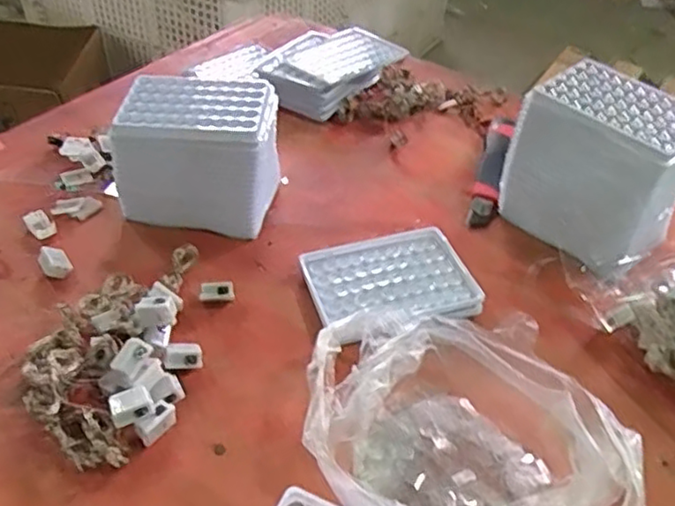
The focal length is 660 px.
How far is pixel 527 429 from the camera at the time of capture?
0.467 meters

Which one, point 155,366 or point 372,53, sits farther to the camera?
point 372,53

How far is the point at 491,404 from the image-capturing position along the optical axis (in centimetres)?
47.9

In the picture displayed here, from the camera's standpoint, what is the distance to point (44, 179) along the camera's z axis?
63.4 centimetres

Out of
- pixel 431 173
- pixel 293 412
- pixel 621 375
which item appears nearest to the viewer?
pixel 293 412

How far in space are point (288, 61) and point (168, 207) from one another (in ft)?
0.908

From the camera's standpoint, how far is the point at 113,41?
4.462 ft

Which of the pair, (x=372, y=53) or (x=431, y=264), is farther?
(x=372, y=53)

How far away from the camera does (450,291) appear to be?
534mm

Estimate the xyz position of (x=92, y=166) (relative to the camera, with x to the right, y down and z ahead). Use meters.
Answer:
(-0.245, -0.087, 0.651)

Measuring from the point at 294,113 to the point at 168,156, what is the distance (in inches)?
8.72

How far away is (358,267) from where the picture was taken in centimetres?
55.8

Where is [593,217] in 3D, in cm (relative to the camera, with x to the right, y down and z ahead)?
(22.3, -3.1, 57.7)

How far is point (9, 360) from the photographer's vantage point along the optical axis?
1.567ft

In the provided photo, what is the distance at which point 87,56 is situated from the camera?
1.363m

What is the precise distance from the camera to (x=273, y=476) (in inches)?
16.85

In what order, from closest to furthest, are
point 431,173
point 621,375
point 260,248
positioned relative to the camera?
1. point 621,375
2. point 260,248
3. point 431,173

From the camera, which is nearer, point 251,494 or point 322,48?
point 251,494

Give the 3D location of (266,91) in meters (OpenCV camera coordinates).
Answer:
(-0.063, -0.143, 0.581)

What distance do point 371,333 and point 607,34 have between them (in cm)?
216.9

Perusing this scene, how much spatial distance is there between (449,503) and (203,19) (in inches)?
41.59

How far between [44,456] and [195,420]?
0.327ft

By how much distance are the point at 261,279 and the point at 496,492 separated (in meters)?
0.252
